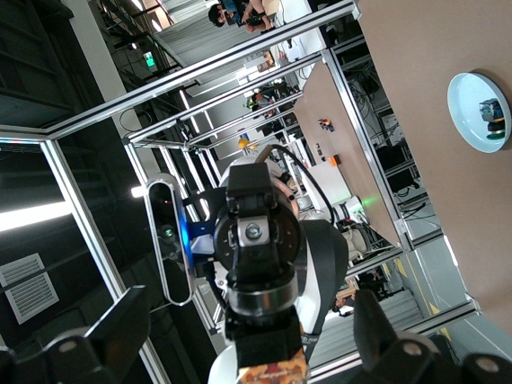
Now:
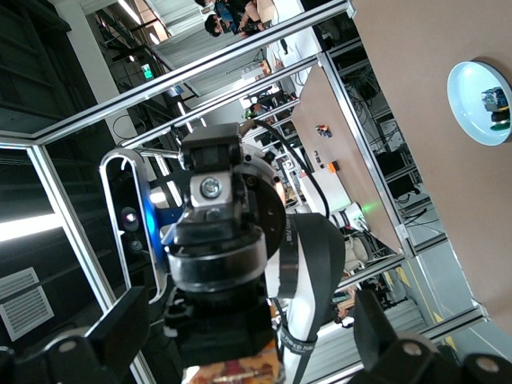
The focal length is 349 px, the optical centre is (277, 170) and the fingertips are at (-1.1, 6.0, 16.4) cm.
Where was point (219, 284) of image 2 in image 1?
[265, 310]
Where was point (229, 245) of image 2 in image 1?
[273, 283]
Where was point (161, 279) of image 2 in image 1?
[192, 283]
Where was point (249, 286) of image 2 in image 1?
[286, 311]
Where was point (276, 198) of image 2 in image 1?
[292, 218]
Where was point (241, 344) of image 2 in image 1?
[279, 352]
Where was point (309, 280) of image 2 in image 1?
[316, 280]
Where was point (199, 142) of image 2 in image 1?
[241, 191]
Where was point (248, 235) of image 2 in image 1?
[286, 274]
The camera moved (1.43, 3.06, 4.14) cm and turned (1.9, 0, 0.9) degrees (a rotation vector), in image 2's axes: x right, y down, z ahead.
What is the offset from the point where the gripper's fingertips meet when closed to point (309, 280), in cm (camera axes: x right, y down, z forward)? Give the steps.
Match in image 1: (316, 280)
Lens distortion: small, but the shift is too small to rely on once the turn is undone
Estimated depth ≈ 39.8 cm
Right of the camera = (x - centre x) * depth / focal length = (309 - 277) * 39.8 / 349 = 3.6 cm
Down from the camera = (y - centre y) * depth / focal length = (280 - 170) * 39.8 / 349 = 12.5 cm
Offset = (right, down, depth) - fingertips = (3.6, 12.5, 39.8) - (-1.1, 6.0, 16.4) = (4.7, 6.5, 23.4) cm
If I closed now, would that point be between the fingertips? no
